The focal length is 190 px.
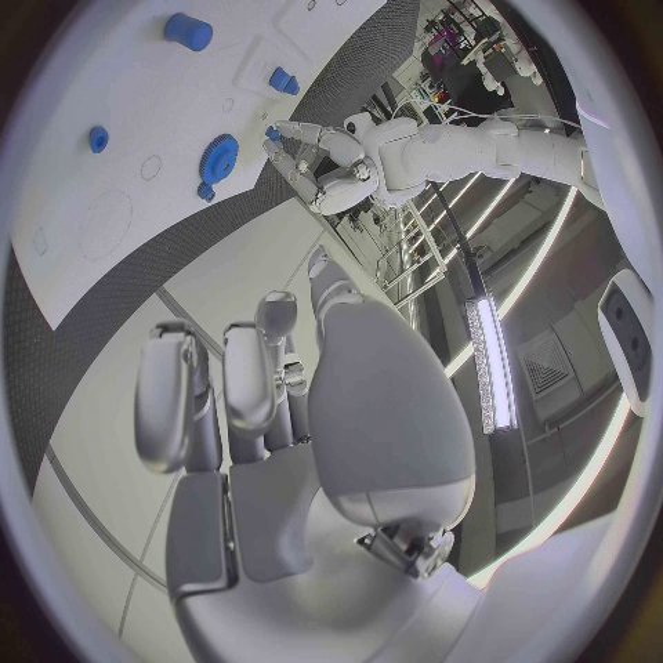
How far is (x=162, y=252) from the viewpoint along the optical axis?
21.3cm

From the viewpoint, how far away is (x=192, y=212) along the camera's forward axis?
22.2cm

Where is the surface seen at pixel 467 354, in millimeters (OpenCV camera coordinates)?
(1005, 132, 1081)

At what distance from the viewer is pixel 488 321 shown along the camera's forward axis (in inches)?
18.44

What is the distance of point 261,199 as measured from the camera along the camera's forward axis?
44.2 centimetres

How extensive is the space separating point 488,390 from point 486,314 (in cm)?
20.2

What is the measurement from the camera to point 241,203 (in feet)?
1.182

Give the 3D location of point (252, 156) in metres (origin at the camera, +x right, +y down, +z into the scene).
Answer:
(-0.126, -0.243, 0.255)

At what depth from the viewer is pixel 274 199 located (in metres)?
0.527

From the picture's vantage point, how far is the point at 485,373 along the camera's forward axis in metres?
0.435

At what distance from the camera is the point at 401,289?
2.342 m

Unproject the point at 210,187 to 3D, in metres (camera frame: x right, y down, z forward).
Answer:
(-0.161, -0.163, 0.204)

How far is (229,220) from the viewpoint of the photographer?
0.367 m
